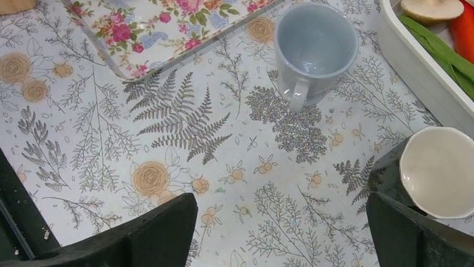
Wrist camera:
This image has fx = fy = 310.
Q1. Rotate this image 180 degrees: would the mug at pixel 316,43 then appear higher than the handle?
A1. No

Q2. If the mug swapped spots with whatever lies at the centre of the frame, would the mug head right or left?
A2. Left

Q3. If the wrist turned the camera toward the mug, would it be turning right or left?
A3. Right

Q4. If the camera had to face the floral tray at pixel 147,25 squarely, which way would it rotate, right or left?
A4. Left

